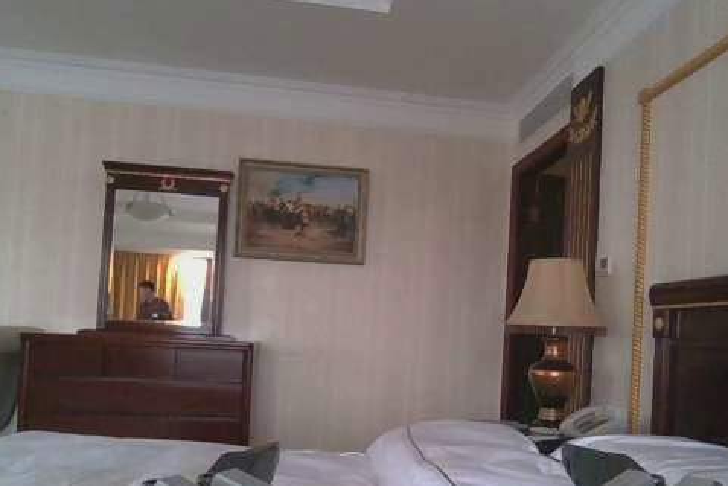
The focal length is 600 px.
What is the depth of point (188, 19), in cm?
303.3
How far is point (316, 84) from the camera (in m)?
3.735
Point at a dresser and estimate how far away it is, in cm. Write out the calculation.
Pixel: (154, 383)
Endpoints: (22, 374), (250, 389)
Size in the image = sqrt((250 - 22)^2 + (389 - 374)^2) = 228 px
Real size: about 115.7 cm
Distance = focal length * real size / size in the image = 600 * 115.7 / 228 = 304.5 cm
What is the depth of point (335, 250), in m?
3.787
